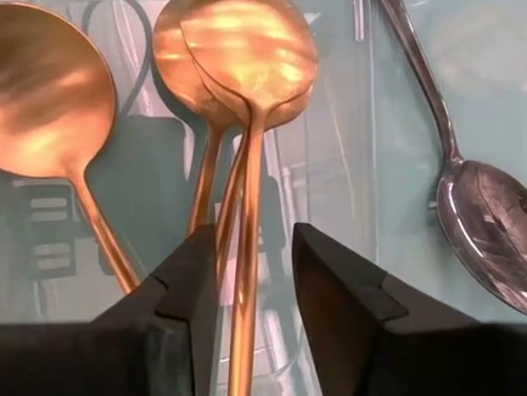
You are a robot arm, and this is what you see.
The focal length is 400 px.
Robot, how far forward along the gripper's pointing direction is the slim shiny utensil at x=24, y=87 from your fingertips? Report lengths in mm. It's 26 millimetres.
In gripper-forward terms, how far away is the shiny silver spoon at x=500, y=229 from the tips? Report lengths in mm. The shiny silver spoon at x=500, y=229 is 43 millimetres ahead.
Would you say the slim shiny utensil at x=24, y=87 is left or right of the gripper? Confirmed: left.
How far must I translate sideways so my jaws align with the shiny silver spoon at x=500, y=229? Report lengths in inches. 4.1 inches right, more or less.
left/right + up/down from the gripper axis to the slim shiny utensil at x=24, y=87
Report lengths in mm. Move the gripper 66 millimetres left and 41 millimetres up.
